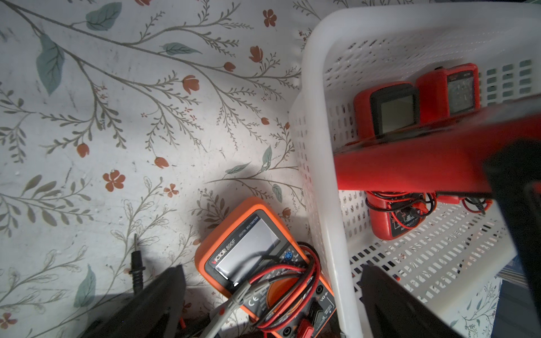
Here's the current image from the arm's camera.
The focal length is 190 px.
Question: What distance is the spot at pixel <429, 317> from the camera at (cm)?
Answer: Its depth is about 6.3 cm.

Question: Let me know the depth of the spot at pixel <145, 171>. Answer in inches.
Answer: Approximately 6.8 in.

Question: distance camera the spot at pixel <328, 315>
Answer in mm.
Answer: It's roughly 220 mm from the lens.

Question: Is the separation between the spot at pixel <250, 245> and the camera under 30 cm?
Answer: yes

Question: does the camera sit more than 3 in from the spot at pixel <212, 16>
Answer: yes

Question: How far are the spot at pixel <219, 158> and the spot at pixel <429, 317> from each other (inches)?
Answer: That's roughly 7.0 in.

